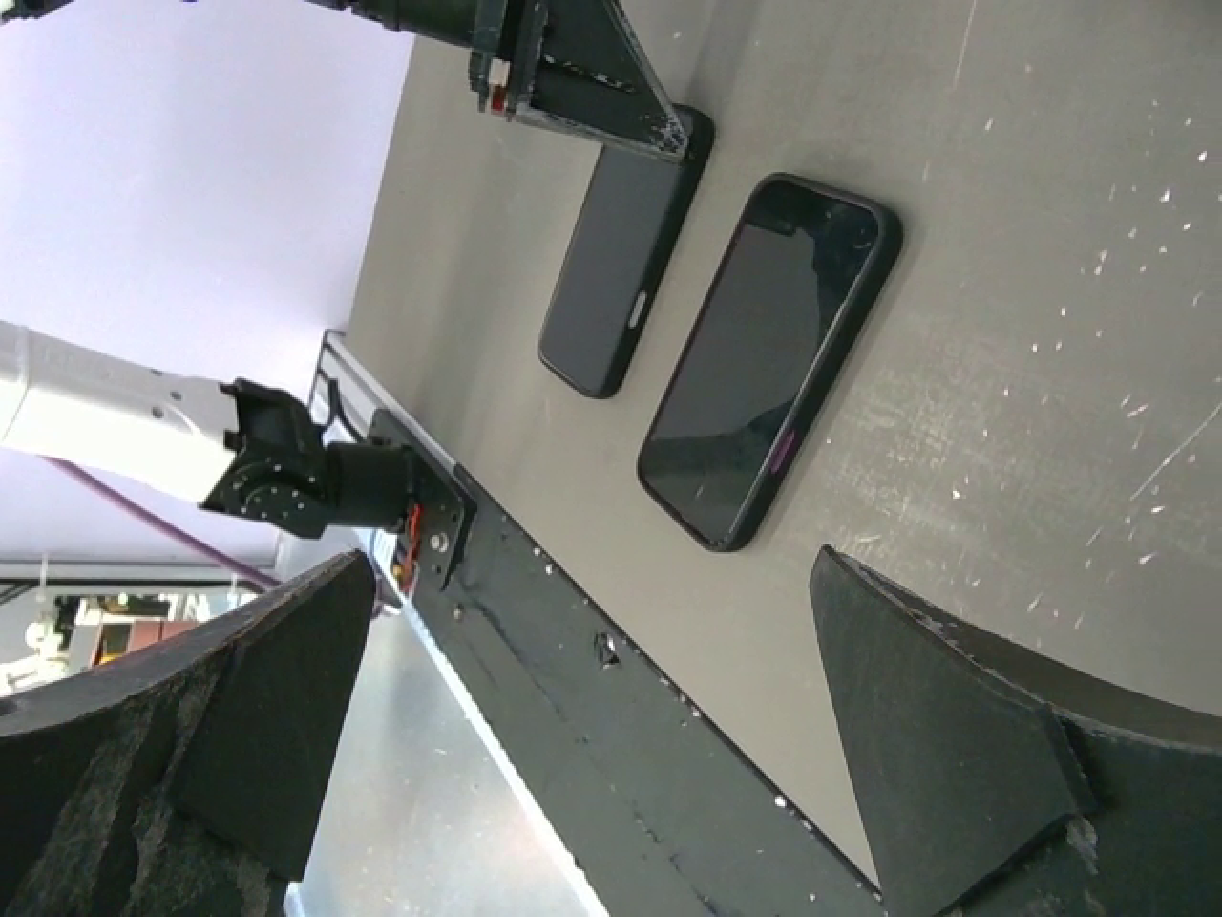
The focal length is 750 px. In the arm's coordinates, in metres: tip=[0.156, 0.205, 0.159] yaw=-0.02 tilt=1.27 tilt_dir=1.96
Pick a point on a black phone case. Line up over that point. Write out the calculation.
Black phone case: pixel (829, 362)
Where the gripper would land: (964, 586)
Offset right in the image: about -0.039 m
Offset up in the image: about 0.083 m
Image right, in the arm's axes = (cos(yaw), sin(yaw)) = (cos(-0.02), sin(-0.02)) = (1.000, -0.020)
Image up, in the arm's axes = (-sin(yaw), cos(yaw)) = (0.020, 1.000)
Move = offset right * image right + offset up * image up = -0.039 * (1.000, -0.020) + 0.083 * (0.020, 1.000) = (-0.037, 0.084) m
Goal = tip + move = (0.156, 0.205) + (-0.037, 0.084) = (0.119, 0.289) m
Length of the move = sqrt((-0.037)^2 + 0.084^2) = 0.092 m
Lined up before moving (within 0.02 m)? 0.092 >= 0.02, so no
